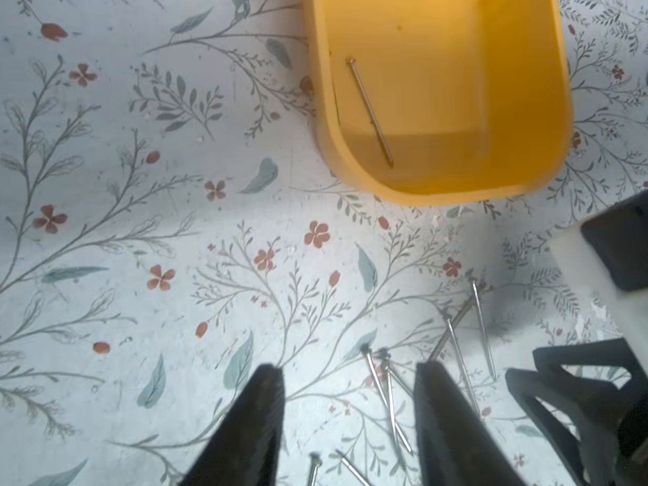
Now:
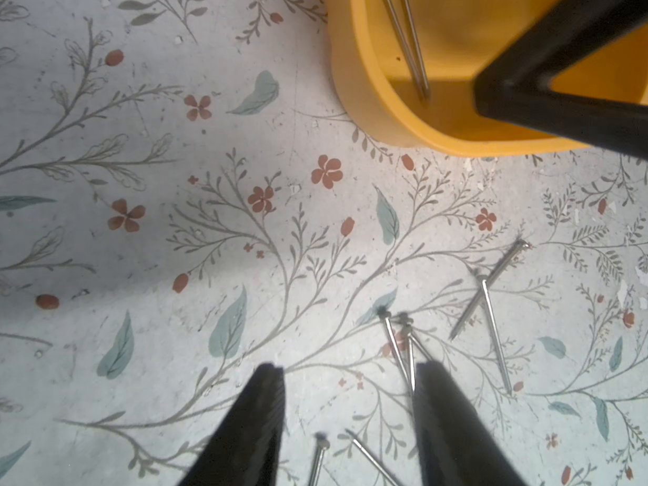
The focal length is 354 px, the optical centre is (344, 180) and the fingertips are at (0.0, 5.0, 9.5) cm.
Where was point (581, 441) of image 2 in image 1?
[547, 461]
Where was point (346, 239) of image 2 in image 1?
[333, 288]
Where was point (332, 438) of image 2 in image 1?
[324, 457]
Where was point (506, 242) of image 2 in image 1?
[470, 286]
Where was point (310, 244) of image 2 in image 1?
[304, 294]
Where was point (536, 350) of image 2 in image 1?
[501, 379]
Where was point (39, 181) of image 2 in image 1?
[97, 254]
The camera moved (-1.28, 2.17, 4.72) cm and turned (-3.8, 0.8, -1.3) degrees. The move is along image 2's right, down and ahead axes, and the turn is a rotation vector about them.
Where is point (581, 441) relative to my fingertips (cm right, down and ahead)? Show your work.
Same point in image 1: (547, 461)
Lens distortion: small
Without the rotation = (547, 461) rotated by (3.8, -0.8, 1.3) degrees = (525, 427)
Disparity in x = 525 - 581 = -56 px
Pixels from centre = 525 - 344 = 181 px
Depth = (focal length · move right - pixels from centre · move ahead) / disparity = (354 · (-1.28) - 181 · 4.72) / (-56) = (-453.12 - 854.32) / (-56) = -1307.44 / (-56) = 23.3 cm
Right of the camera ≈ 15.6 cm
Down from the camera ≈ 16.1 cm
From the fingertips = (right, down, depth) - fingertips = (15.6, 16.1, 23.3) - (0.0, 5.0, 9.5) = (15.6, 11.1, 13.8) cm
Is that point where the fingertips would close? no
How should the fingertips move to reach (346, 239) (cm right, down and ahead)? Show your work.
Same point in image 1: (333, 288)
Lens distortion: small, but non-square pixels can throw off triangulation
Depth ≈ 18.7 cm
Right of the camera ≈ 0.1 cm
Down from the camera ≈ 2.9 cm
From the fingertips = (right, down, depth) - fingertips = (0.1, 2.9, 18.7) - (0.0, 5.0, 9.5) = (0.1, -2.1, 9.2) cm
Is that point where the fingertips would close? no
